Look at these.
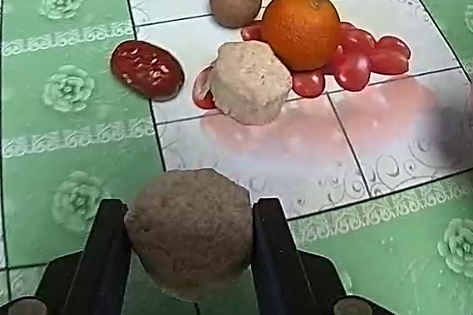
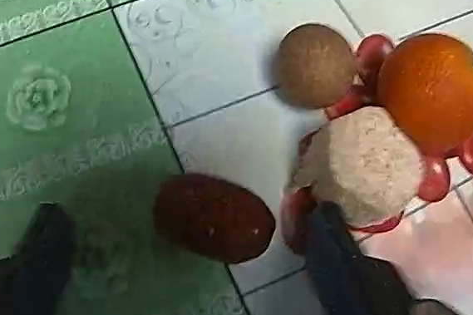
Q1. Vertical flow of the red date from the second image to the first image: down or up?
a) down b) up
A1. b

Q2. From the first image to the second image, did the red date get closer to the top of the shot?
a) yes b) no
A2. b

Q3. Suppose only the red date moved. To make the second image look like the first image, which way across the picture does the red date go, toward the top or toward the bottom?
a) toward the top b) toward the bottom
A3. a

